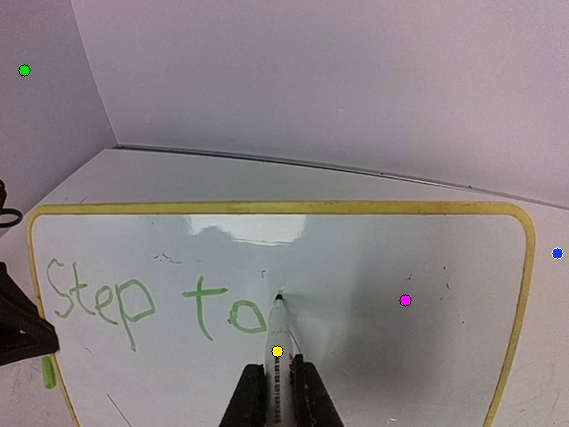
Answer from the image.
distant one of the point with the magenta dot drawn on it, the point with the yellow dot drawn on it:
the point with the magenta dot drawn on it
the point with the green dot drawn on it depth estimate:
49.3 centimetres
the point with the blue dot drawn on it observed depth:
32.2 centimetres
